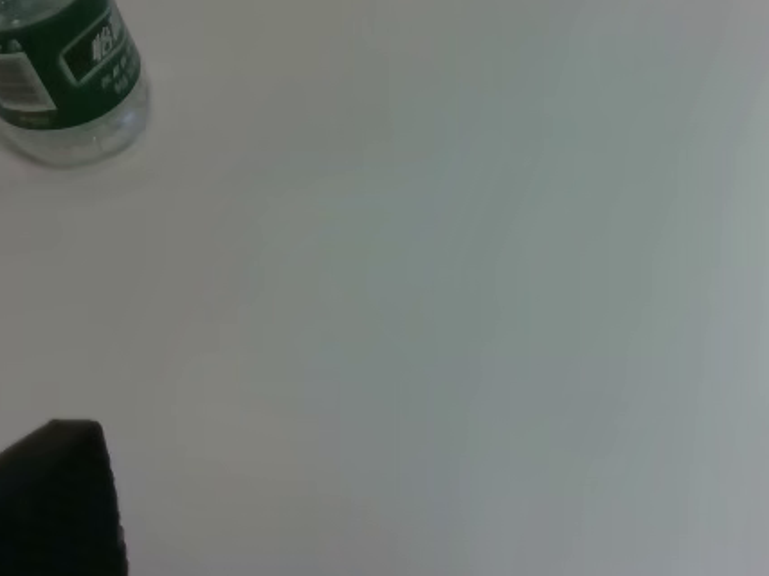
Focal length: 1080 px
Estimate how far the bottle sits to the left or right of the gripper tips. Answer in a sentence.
For the fingers to line up with the bottle, the hand should shift 177 mm to the left.
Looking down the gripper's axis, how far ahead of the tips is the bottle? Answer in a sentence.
In the gripper's forward direction, the gap from the tips to the bottle measures 285 mm.
